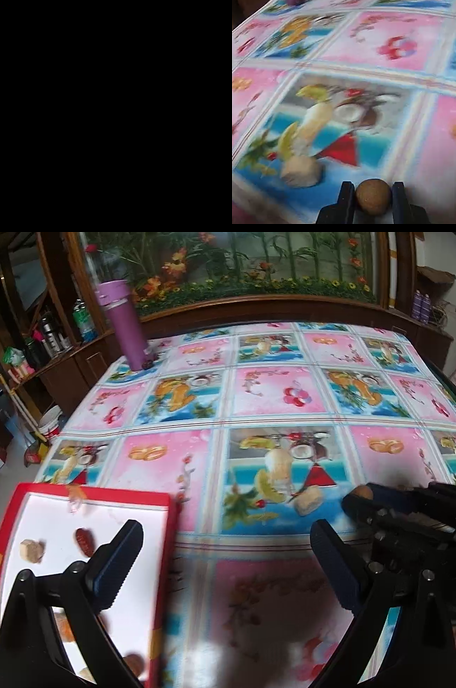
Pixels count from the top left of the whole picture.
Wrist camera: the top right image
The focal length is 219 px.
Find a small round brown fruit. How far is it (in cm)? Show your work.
Pixel: (373, 197)
Opposite edges: (373, 178), (373, 215)
Apparent span = 215 − 178 = 37 px
Physical span ≈ 2.0 cm
Depth = focal length × physical span / apparent span = 219 × 2.0 / 37 = 11.8 cm
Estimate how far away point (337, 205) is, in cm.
9.7
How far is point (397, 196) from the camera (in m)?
0.105
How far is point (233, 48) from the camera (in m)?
0.336
